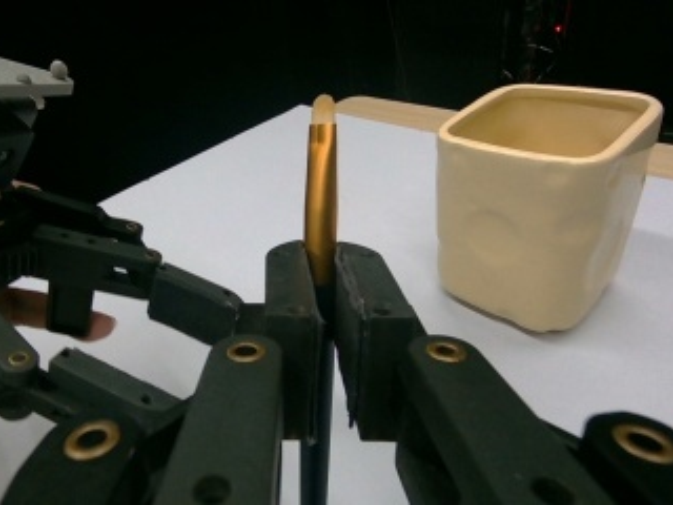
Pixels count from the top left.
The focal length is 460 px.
Can you estimate how wide the cream square cup actually is? In cm, please. Leave out the unit.
=> 9.7
